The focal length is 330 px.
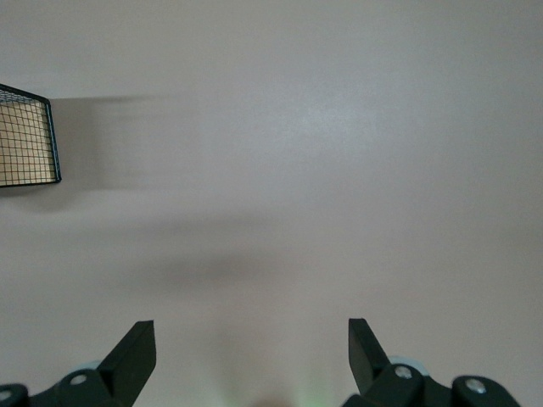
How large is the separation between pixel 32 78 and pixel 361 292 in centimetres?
75.2

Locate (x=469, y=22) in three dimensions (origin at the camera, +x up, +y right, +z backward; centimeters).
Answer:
(33.2, 35.6, -59.1)

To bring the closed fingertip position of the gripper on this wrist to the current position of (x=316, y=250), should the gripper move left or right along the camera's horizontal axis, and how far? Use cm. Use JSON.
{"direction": "right", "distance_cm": 9.4}

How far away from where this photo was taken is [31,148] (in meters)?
0.604

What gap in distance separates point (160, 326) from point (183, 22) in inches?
23.40

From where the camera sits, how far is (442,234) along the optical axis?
644 millimetres

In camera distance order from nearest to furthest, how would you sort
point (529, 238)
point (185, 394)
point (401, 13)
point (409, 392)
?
1. point (409, 392)
2. point (401, 13)
3. point (529, 238)
4. point (185, 394)

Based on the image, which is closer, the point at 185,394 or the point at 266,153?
the point at 266,153

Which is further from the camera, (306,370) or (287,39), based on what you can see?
(306,370)

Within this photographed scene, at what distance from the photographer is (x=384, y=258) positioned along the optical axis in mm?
652

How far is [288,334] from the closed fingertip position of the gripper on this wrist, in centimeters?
55.3

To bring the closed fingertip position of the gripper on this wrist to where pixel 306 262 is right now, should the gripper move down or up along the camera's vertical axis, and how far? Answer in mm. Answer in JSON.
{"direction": "down", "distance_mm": 55}

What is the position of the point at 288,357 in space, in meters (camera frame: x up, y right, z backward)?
(-0.318, 0.032, -0.681)

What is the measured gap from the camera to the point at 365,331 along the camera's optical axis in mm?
132

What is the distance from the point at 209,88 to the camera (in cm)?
61.0

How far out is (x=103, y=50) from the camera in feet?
1.968

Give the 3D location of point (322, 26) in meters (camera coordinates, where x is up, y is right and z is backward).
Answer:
(0.325, 0.089, -0.594)

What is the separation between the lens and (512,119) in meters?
0.613

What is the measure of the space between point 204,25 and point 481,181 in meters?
0.601

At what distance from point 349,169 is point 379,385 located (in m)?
0.555

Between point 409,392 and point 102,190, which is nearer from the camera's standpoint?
point 409,392

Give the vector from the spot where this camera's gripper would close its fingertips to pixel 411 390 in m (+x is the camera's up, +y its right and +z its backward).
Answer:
(0.005, 0.051, 0.069)

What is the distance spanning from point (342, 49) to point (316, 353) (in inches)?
23.64

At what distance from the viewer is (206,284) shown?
661 millimetres

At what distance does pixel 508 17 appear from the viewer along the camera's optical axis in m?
0.589

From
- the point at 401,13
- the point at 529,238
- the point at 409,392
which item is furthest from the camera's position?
the point at 529,238

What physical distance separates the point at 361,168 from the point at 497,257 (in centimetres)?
33.0
